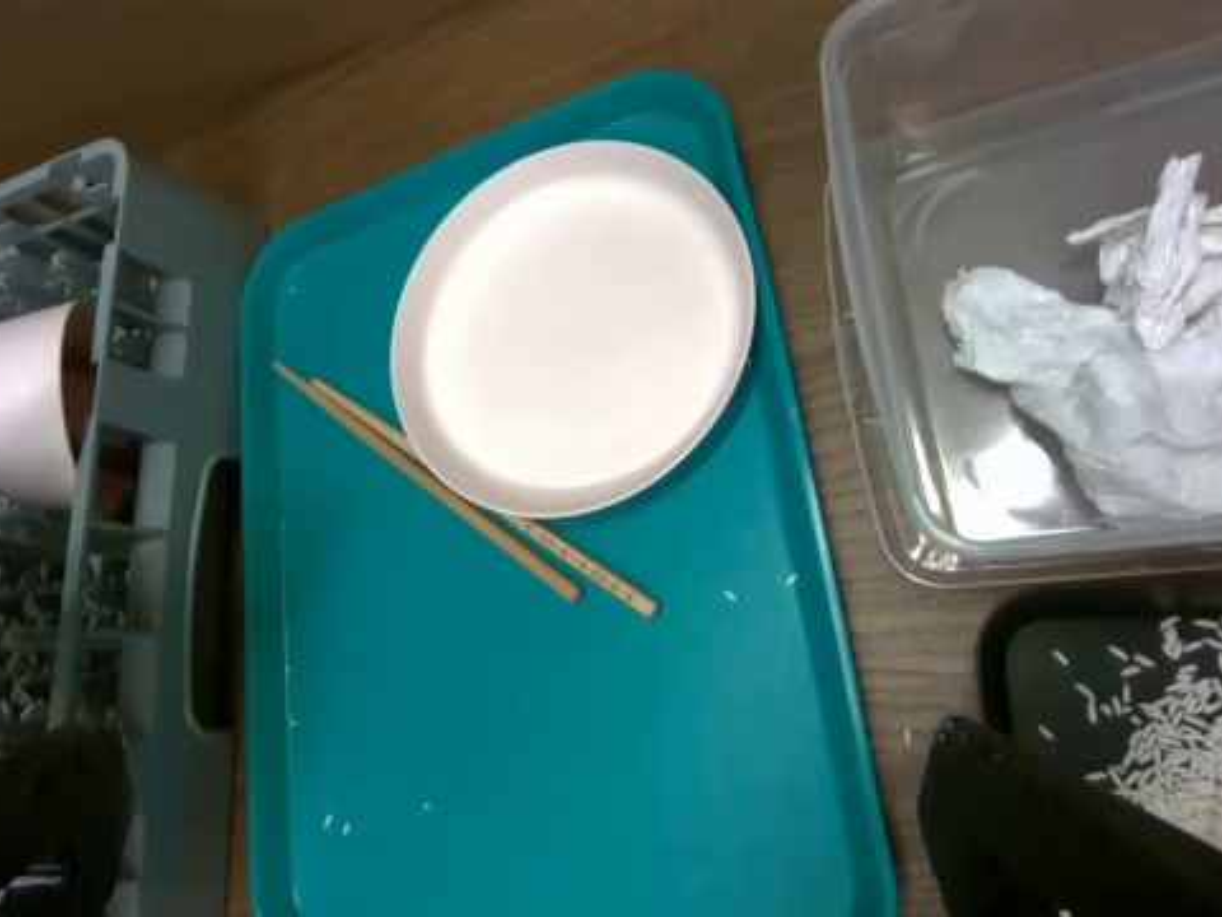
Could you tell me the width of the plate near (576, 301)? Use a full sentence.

Width-wise, the plate near (576, 301) comes in at 185 millimetres.

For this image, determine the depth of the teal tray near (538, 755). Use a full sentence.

The range from the camera to the teal tray near (538, 755) is 372 millimetres.

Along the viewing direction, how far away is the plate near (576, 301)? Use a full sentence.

The range from the camera to the plate near (576, 301) is 409 millimetres.

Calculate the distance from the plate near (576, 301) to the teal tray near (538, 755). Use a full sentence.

The real-world distance between the plate near (576, 301) and the teal tray near (538, 755) is approximately 215 millimetres.

